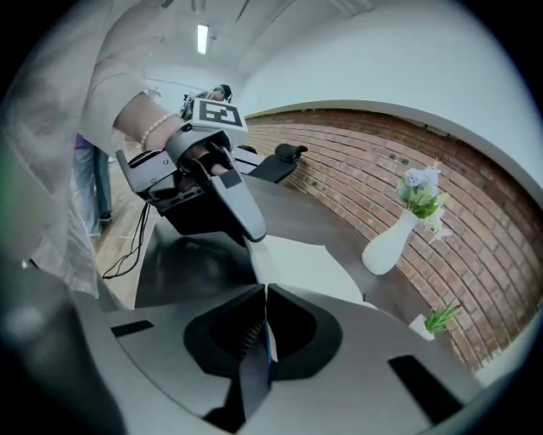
Q1. What's the camera depth reading for the point at (175, 164)?
a) 0.11 m b) 0.05 m c) 0.07 m
A1. a

Q2. How far would I have to move to get from the point at (277, 139) to the point at (324, 183) in a straight line?
a) 0.94 m b) 1.89 m c) 1.34 m d) 2.68 m
A2. a

Q3. I'd like the distance from the camera to the point at (256, 141).
a) 3.60 m b) 1.87 m c) 6.95 m
A3. b

Q4. In terms of distance from the camera, does the point at (252, 175) exceed the point at (277, 139)?
a) No b) Yes
A4. a

Q5. Say which is more distant from the camera: the point at (324, 183) or the point at (182, 159).
a) the point at (182, 159) b) the point at (324, 183)
A5. b

